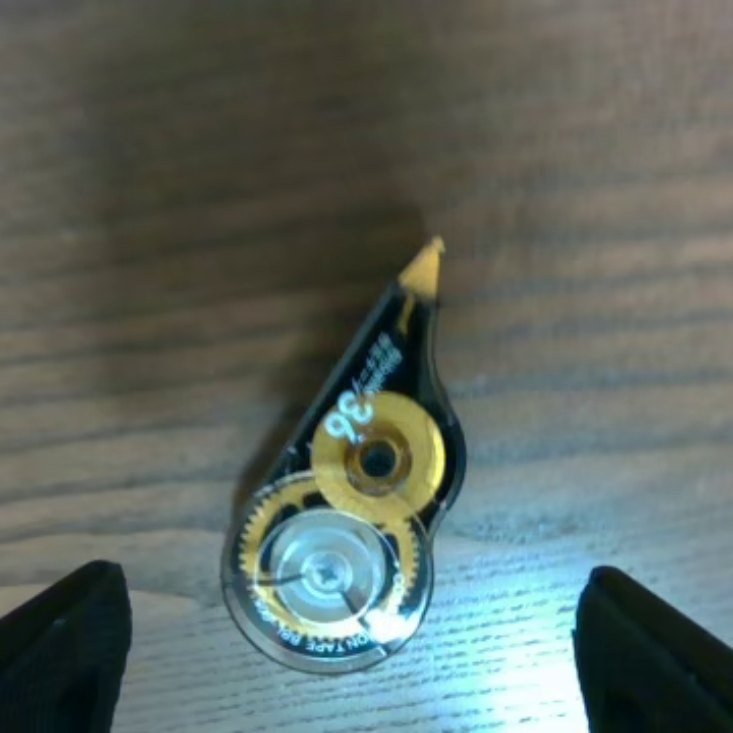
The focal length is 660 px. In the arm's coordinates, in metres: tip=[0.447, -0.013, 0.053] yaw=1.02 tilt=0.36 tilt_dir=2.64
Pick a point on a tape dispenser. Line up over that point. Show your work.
Tape dispenser: pixel (345, 508)
Going straight down, the gripper lands at: (349, 504)
Gap right in the image ≈ -0.001 m
Gap up in the image ≈ -0.001 m
Image right, in the arm's axes = (cos(yaw), sin(yaw)) = (cos(1.02), sin(1.02)) = (0.523, 0.852)
Image up, in the arm's axes = (-sin(yaw), cos(yaw)) = (-0.852, 0.523)
Move = gap right · image right + gap up · image up = -0.001 · (0.523, 0.852) + (-0.001) · (-0.852, 0.523) = (0.000, -0.001) m
New position = tip + move = (0.447, -0.013) + (0.000, -0.001) = (0.447, -0.014) m
Distance to move = √(0.000² + (-0.001)²) = 0.001 m
Lined up already (within 0.02 m)? 0.001 < 0.02, so yes
